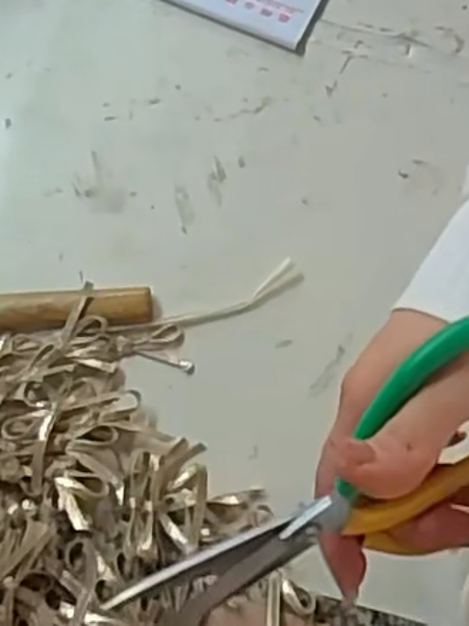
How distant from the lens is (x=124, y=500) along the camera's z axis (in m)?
0.560

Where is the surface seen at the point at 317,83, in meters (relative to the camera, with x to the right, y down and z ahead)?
(0.073, -0.199, 0.688)

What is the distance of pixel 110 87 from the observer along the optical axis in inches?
26.85

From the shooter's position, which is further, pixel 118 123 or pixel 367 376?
pixel 118 123

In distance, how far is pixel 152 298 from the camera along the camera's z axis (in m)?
0.628

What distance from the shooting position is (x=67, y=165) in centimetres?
66.2

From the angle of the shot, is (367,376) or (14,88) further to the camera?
(14,88)

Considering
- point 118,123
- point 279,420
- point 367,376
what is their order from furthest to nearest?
point 118,123 → point 279,420 → point 367,376

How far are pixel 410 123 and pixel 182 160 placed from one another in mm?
196

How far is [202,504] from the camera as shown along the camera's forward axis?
575 millimetres

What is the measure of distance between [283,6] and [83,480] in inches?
17.14

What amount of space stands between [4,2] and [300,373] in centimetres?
43.0

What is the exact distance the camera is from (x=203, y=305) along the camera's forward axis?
0.629 meters

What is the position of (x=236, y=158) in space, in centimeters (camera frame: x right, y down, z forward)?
(0.2, -12.9, 66.8)

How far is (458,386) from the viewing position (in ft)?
0.981

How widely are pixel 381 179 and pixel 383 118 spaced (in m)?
0.057

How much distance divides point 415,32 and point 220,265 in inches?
11.24

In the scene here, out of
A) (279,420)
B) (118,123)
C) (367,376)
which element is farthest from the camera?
(118,123)

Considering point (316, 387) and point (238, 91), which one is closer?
point (316, 387)

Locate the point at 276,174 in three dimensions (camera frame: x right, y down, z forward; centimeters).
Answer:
(3.5, -11.5, 66.6)

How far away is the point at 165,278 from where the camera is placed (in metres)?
0.634

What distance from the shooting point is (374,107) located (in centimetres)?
68.1

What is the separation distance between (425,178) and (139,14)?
0.969ft
